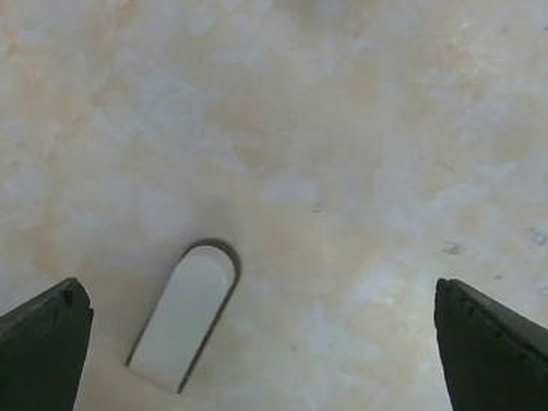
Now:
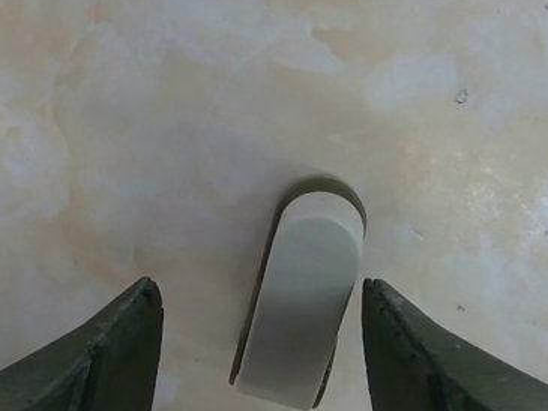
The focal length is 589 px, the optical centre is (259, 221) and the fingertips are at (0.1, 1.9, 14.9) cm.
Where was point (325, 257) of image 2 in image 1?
[204, 293]
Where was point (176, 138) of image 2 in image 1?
[127, 193]
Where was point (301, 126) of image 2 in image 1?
[211, 204]
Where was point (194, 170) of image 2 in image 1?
[134, 217]
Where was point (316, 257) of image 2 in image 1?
[198, 291]
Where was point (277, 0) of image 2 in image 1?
[213, 121]
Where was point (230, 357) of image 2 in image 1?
[126, 350]
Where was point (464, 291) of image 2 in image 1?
[298, 337]
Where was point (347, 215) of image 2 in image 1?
[225, 268]
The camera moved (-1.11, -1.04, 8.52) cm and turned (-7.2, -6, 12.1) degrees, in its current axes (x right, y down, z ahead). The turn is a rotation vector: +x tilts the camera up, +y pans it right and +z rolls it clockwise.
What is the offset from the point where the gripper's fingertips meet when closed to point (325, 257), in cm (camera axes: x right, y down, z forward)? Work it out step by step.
In image 1: (204, 293)
Lens distortion: small
Without the rotation = (204, 293) rotated by (7.2, 6, -12.1) degrees = (274, 222)
Shift in x = 274 - 325 = -51 px
Pixels from centre = 274 - 259 = 15 px
Depth = (focal length * move right - pixels from centre * move ahead) / shift = (589 * (-1.11) - 15 * 8.52) / (-51) = (-653.79 - 127.8) / (-51) = -781.59 / (-51) = 15.3 cm
Right of the camera = (x - centre x) * depth / focal length = (325 - 259) * 15.3 / 589 = 1.7 cm
Down from the camera = (y - centre y) * depth / focal length = (257 - 221) * 15.3 / 589 = 0.9 cm
From the fingertips = (right, down, depth) - fingertips = (1.7, 0.9, 15.3) - (0.1, 1.9, 14.9) = (1.6, -1.0, 0.4) cm
Between the fingers? maybe
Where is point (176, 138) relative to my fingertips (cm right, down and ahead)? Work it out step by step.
In image 1: (127, 193)
Lens distortion: small
Without the rotation = (127, 193) rotated by (7.2, 6, -12.1) degrees = (178, 142)
Shift in y = 142 - 138 = 4 px, too small to triangulate
Depth ≈ 17.9 cm
Right of the camera = (x - centre x) * depth / focal length = (176 - 259) * 17.9 / 589 = -2.5 cm
Down from the camera = (y - centre y) * depth / focal length = (138 - 221) * 17.9 / 589 = -2.5 cm
From the fingertips = (right, down, depth) - fingertips = (-2.5, -2.5, 17.9) - (0.1, 1.9, 14.9) = (-2.6, -4.4, 3.0) cm
Between the fingers? no
